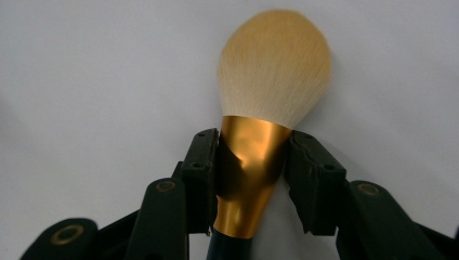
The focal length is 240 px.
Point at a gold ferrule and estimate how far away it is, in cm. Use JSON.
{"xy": [252, 143], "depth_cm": 7.8}
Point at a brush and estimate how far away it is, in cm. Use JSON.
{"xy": [274, 67], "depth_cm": 7.4}
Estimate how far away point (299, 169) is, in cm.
7.8
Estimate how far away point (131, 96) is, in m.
0.124
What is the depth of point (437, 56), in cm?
11.2
